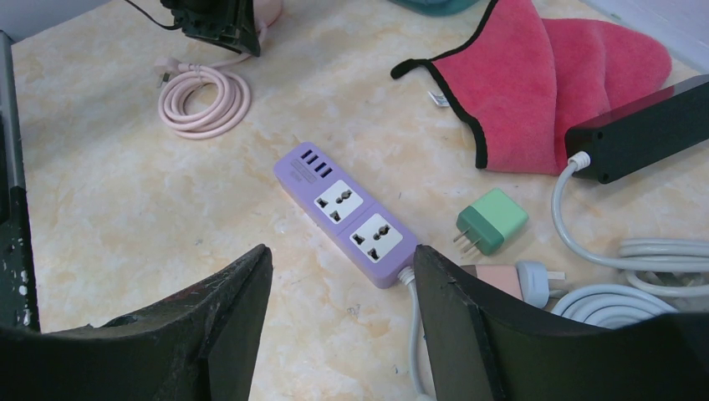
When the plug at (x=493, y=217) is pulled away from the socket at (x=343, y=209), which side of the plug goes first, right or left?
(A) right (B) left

A

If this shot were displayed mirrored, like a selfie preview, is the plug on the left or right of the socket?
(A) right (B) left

B

